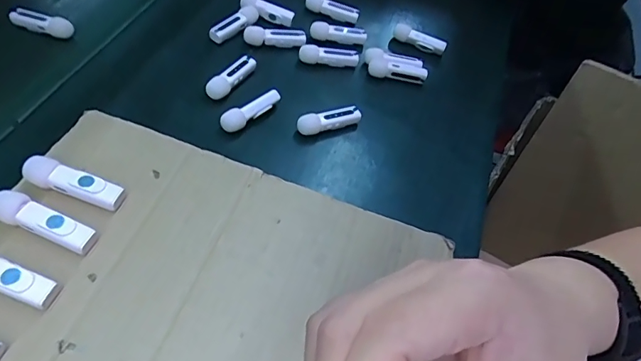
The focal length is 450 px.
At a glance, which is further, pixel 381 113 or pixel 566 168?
pixel 566 168

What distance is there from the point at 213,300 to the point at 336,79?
0.29 meters

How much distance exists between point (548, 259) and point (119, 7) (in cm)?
49.5

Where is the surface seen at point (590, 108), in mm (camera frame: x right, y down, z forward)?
(358, -96, 600)

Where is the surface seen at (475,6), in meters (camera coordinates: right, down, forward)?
(0.247, -0.278, 0.720)

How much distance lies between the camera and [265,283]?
0.29 m

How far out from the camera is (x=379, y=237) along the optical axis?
327 mm

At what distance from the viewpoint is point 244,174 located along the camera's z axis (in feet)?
1.11

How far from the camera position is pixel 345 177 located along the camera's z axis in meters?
0.41

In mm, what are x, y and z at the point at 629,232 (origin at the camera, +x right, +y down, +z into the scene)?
(221, 37, 324)

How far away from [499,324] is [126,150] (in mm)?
280

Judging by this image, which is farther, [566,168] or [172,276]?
[566,168]

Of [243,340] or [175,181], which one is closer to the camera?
[243,340]

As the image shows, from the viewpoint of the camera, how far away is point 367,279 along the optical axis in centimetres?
30.7

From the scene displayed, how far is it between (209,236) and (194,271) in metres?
0.03

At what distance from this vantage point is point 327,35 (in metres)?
0.52

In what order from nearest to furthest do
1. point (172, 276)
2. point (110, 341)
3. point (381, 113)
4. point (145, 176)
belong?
point (110, 341) → point (172, 276) → point (145, 176) → point (381, 113)

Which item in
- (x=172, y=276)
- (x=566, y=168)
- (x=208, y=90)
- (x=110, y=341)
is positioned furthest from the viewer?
(x=566, y=168)

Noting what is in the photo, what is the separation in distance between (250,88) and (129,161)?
0.17m

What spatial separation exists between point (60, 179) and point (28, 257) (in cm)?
5.2

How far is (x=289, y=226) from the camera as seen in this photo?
0.32 metres

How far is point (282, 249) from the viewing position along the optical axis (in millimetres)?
310

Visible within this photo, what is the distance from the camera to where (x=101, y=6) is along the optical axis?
50.1 cm
